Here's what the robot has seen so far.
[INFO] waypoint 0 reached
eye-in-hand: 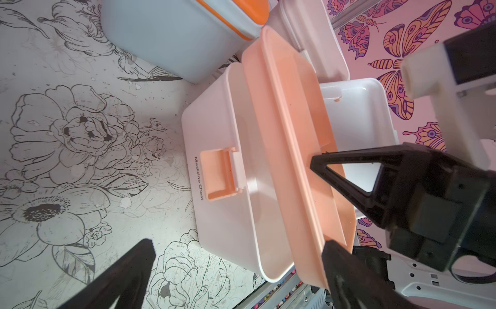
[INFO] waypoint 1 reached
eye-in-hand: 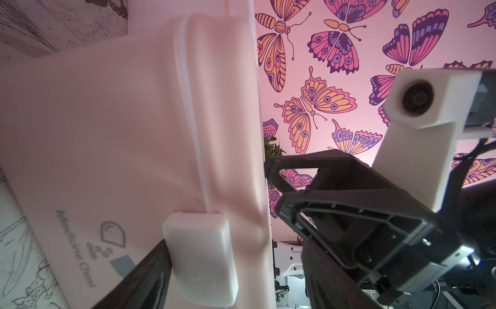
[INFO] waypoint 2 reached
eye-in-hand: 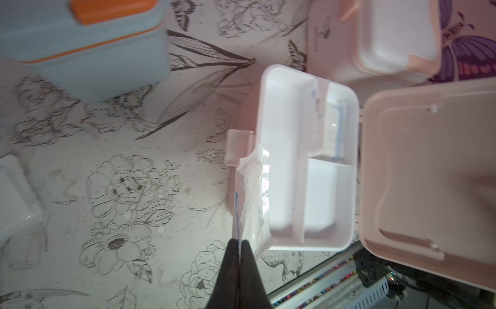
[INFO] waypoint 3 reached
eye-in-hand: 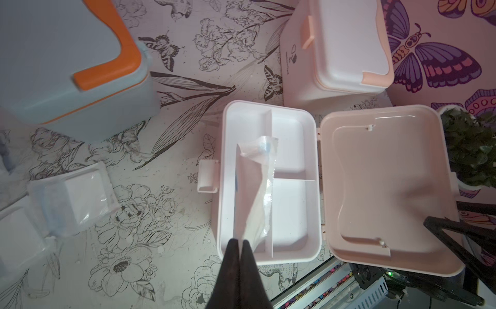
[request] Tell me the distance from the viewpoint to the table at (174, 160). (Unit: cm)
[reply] 35.1 cm.
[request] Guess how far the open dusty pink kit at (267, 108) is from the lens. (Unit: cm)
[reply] 27.7 cm.
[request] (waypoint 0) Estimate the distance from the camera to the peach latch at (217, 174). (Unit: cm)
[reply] 16.8 cm.
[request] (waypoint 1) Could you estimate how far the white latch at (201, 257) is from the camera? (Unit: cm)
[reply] 8.2 cm.
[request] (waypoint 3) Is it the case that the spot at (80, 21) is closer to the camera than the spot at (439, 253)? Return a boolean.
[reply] True
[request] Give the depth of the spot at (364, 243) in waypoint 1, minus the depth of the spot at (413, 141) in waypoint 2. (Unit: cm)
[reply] -11.7 cm.
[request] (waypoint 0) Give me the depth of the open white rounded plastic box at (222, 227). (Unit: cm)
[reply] 19.6 cm.
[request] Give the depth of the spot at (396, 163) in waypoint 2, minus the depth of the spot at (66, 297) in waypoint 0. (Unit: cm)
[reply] 8.0 cm.
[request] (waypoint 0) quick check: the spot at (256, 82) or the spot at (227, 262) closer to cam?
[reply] The spot at (256, 82).
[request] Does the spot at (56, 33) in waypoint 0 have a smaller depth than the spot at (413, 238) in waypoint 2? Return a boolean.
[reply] True
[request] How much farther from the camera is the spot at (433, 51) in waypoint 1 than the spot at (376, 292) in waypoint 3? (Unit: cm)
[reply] 8.7 cm.
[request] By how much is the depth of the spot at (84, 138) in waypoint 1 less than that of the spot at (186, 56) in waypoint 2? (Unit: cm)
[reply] 23.7 cm.
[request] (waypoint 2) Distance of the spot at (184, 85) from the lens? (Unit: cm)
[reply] 32.1 cm.
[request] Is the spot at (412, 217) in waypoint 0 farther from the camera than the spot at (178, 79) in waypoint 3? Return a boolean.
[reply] False
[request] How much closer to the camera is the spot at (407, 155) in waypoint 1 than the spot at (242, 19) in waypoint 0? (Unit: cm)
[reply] 5.5 cm.
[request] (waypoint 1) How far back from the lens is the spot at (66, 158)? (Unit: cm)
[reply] 9.4 cm.
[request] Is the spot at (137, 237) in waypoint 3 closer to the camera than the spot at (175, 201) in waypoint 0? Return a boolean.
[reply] False
